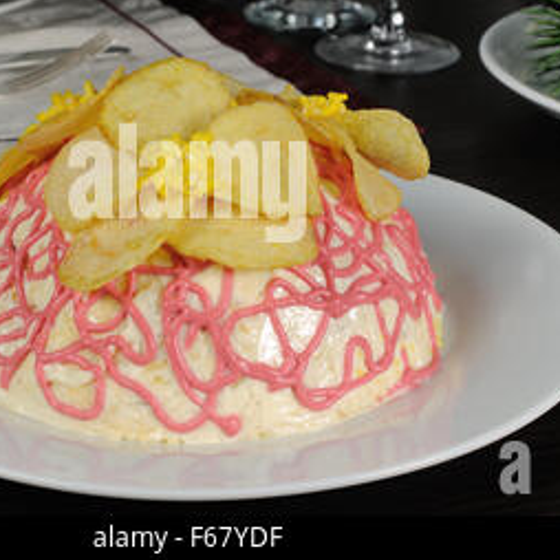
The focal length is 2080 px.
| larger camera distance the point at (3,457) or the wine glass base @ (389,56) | The wine glass base @ (389,56). |
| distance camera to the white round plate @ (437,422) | 0.615 meters. |
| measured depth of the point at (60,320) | 0.649 meters. |
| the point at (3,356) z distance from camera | 0.655 meters. |
